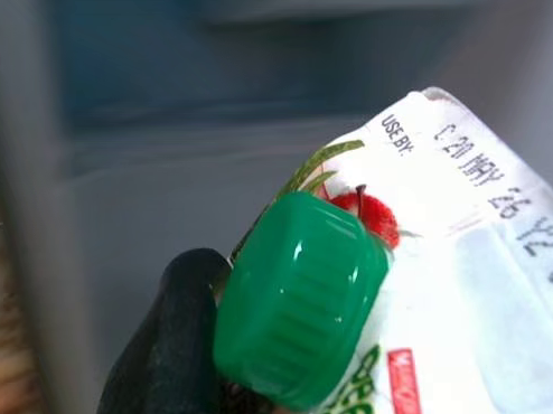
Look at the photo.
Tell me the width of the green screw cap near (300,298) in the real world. 2.0 centimeters
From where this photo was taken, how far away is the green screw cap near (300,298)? 5.9 centimeters
